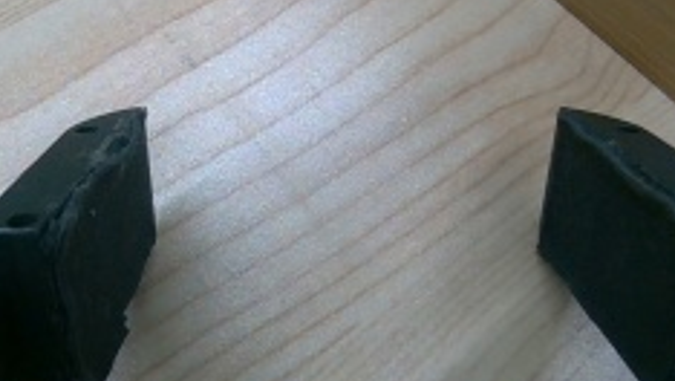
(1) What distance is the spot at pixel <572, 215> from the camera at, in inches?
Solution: Roughly 3.5in
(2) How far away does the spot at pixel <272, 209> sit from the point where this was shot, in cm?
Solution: Roughly 10.6cm
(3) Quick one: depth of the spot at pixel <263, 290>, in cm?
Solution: Roughly 10.0cm
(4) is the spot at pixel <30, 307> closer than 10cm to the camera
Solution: Yes
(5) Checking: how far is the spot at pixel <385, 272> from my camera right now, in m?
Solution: Roughly 0.102m
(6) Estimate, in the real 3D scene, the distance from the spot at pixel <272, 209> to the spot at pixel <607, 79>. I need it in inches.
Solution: Roughly 2.7in
